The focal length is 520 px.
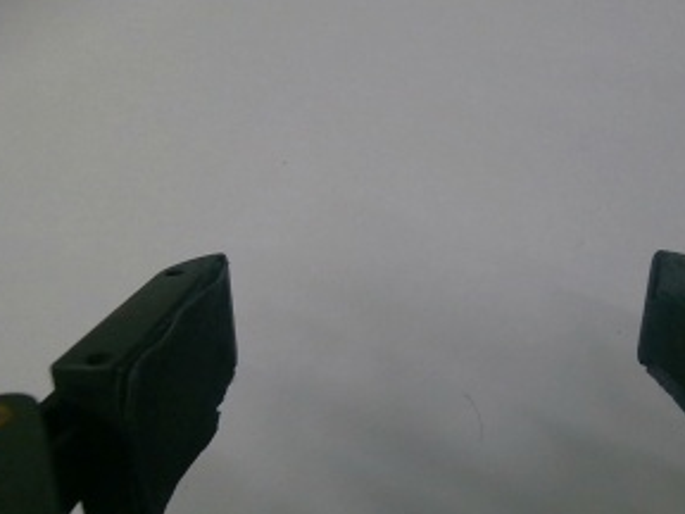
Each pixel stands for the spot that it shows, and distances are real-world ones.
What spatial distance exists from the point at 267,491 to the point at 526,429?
2.37 inches

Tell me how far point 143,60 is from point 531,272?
204mm

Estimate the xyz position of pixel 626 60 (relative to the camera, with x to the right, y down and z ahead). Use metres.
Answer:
(0.112, -0.077, 0.191)

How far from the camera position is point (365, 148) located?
184 millimetres

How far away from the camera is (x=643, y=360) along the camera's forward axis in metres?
0.094

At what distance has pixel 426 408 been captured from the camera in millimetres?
123

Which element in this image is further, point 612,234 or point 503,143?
point 503,143

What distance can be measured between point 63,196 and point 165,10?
0.135 metres

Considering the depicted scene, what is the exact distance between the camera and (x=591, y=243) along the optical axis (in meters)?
0.143

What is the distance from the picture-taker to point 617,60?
0.630 ft

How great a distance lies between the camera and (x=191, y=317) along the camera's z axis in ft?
0.268

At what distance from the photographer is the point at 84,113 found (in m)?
0.228

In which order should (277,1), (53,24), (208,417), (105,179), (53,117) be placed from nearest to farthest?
(208,417) → (105,179) → (53,117) → (277,1) → (53,24)

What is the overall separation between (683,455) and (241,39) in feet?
0.771

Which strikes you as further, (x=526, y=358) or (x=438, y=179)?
(x=438, y=179)

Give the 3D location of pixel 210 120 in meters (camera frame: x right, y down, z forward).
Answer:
(-0.052, -0.054, 0.209)

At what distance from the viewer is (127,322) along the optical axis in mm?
77

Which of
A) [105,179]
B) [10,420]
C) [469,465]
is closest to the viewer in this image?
[10,420]

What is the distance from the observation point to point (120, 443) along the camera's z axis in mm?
68

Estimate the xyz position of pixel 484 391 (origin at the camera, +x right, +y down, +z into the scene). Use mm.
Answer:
(34, 32, 123)

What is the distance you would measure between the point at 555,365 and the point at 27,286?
158 millimetres

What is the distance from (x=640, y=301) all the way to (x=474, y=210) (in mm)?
54
